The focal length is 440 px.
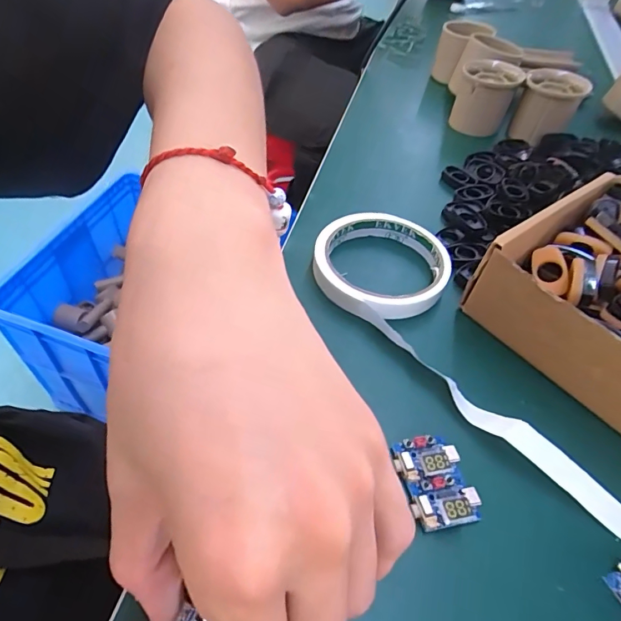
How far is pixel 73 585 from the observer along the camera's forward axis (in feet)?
0.848

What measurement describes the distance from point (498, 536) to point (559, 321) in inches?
4.49

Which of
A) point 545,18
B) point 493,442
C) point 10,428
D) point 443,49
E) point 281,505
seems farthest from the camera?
point 545,18

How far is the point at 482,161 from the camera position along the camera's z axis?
1.358 ft

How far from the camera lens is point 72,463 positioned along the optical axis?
32.2cm

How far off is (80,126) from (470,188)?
11.82 inches

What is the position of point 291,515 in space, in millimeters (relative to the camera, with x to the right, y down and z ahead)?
(-5, 48, 100)

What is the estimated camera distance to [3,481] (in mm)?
272

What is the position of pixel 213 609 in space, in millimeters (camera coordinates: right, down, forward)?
(-22, 67, 94)

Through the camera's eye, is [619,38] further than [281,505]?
Yes

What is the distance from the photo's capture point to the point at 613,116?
1.636 ft

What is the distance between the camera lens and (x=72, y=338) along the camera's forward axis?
0.690 meters

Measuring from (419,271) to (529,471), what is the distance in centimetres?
15.8

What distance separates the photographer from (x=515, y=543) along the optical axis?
8.16 inches

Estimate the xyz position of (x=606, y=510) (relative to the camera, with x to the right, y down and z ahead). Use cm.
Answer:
(14.0, 9.6, 21.8)

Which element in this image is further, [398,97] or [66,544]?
[398,97]

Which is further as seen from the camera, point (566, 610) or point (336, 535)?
point (566, 610)

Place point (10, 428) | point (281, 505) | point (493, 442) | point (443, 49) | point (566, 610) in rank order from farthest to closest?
1. point (443, 49)
2. point (10, 428)
3. point (493, 442)
4. point (566, 610)
5. point (281, 505)

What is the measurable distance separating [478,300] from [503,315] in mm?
20

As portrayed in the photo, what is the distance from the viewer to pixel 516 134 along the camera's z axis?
452mm

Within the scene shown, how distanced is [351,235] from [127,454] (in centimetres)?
25.3

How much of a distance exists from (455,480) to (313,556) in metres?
0.139

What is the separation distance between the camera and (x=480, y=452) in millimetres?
229
